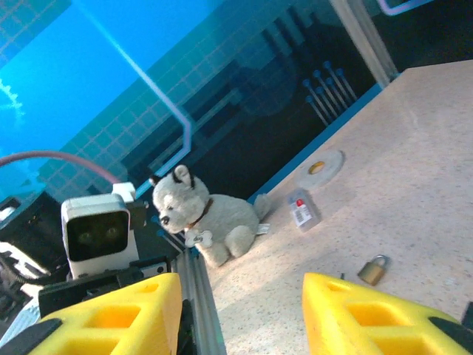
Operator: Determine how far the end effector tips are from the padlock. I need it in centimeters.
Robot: 33.1
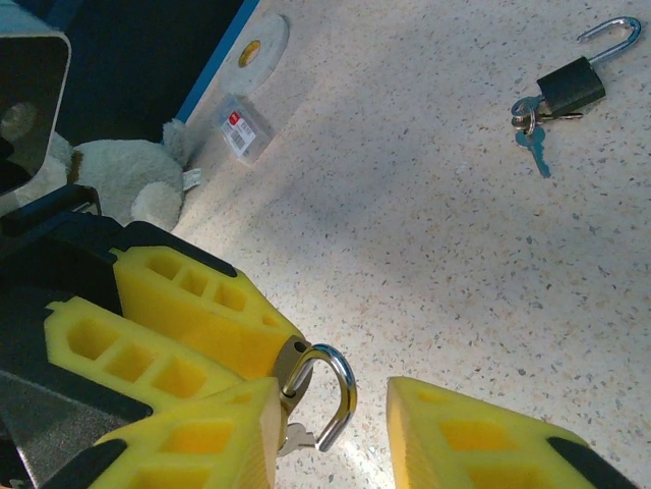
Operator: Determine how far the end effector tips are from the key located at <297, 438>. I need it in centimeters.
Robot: 6.2
